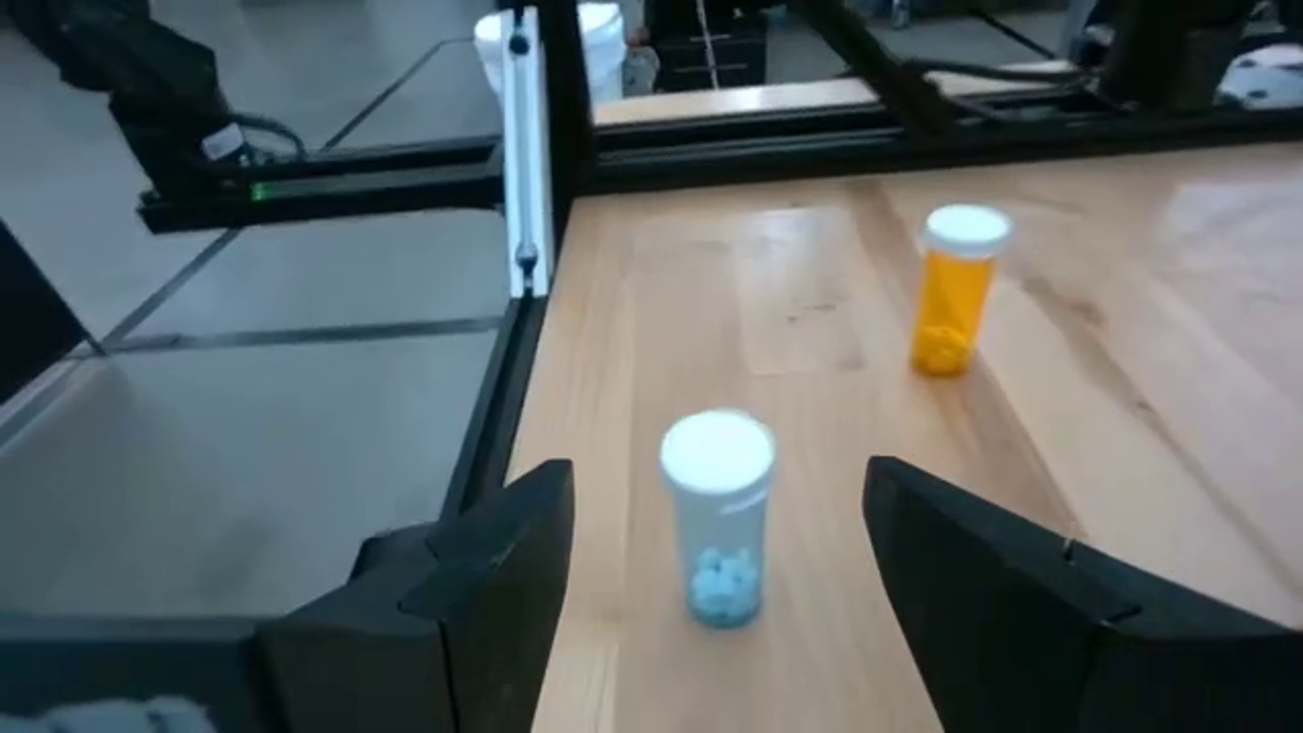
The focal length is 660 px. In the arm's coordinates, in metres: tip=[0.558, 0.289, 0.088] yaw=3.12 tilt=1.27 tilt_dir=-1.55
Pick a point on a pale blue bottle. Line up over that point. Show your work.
Pale blue bottle: at (715, 516)
Going straight down, the gripper lands at: (742, 725)
Gap right in the picture ≈ -0.002 m
Gap up in the picture ≈ 0.025 m
Picture right, in the arm's axes = (cos(yaw), sin(yaw)) = (cos(3.12), sin(3.12)) = (-1.000, 0.022)
Picture up, in the arm's axes = (-sin(yaw), cos(yaw)) = (-0.022, -1.000)
Move = gap right × picture right + gap up × picture up = -0.002 × (-1.000, 0.022) + 0.025 × (-0.022, -1.000) = (0.001, -0.025) m
Target = tip + move = (0.558, 0.289) + (0.001, -0.025) = (0.559, 0.264) m
Distance to move = √(0.001² + (-0.025)²) = 0.025 m
Lined up before the move (within 0.02 m)? 0.025 ≥ 0.02, so no
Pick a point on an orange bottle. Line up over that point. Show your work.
Orange bottle: at (957, 286)
Going straight down, the gripper lands at: (742, 725)
Gap right in the picture ≈ 0.088 m
Gap up in the picture ≈ 0.124 m
Picture right, in the arm's axes = (cos(yaw), sin(yaw)) = (cos(3.12), sin(3.12)) = (-1.000, 0.022)
Picture up, in the arm's axes = (-sin(yaw), cos(yaw)) = (-0.022, -1.000)
Move = gap right × picture right + gap up × picture up = 0.088 × (-1.000, 0.022) + 0.124 × (-0.022, -1.000) = (-0.091, -0.122) m
Target = tip + move = (0.558, 0.289) + (-0.091, -0.122) = (0.467, 0.167) m
Distance to move = √((-0.091)² + (-0.122)²) = 0.152 m
Lined up before the move (within 0.02 m)? 0.152 ≥ 0.02, so no
